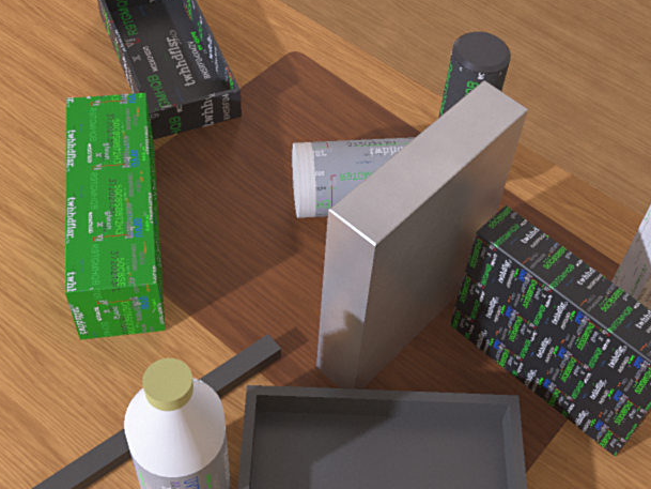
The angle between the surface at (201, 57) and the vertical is 89°.
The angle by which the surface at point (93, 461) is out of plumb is 90°.
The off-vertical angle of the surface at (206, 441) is 27°.
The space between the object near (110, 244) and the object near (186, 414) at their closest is 11.3 cm.
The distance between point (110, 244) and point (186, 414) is 22.4 cm.
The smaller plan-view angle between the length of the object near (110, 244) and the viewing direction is 12°.
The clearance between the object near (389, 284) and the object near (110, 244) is 13.2 cm.
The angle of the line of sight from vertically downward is 35°.
